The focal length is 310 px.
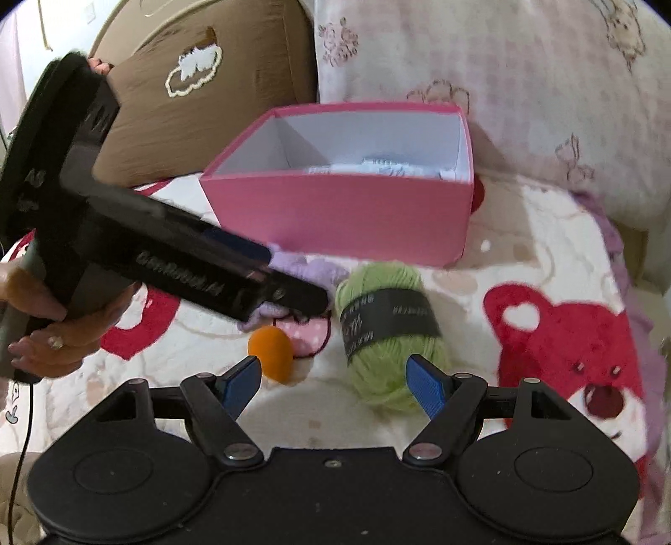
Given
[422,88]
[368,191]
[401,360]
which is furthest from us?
[422,88]

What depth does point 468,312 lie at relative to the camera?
0.28 meters

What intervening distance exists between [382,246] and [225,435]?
27.3 cm

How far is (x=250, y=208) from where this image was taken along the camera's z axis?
1.023 feet

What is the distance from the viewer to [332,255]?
347 mm

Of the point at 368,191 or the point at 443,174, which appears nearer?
the point at 368,191

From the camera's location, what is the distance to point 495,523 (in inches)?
1.48

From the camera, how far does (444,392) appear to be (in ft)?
0.31

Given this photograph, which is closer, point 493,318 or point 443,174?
point 493,318

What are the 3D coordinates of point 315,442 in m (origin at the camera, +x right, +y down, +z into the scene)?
(-0.013, 0.111, 0.225)

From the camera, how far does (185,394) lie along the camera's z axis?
81mm

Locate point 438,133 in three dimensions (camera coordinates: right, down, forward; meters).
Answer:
(0.145, -0.224, 0.369)

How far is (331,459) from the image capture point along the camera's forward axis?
58 mm

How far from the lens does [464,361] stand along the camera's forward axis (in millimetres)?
244

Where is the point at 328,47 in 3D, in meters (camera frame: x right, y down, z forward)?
(-0.005, -0.355, 0.340)

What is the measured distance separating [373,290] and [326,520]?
193mm

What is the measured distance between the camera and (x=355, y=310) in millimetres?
227

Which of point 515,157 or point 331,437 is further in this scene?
point 515,157

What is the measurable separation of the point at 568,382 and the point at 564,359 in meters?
0.02

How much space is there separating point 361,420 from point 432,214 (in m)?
0.18

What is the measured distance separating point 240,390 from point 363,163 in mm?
404

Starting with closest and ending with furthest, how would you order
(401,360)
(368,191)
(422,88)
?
1. (401,360)
2. (368,191)
3. (422,88)

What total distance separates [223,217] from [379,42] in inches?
12.39
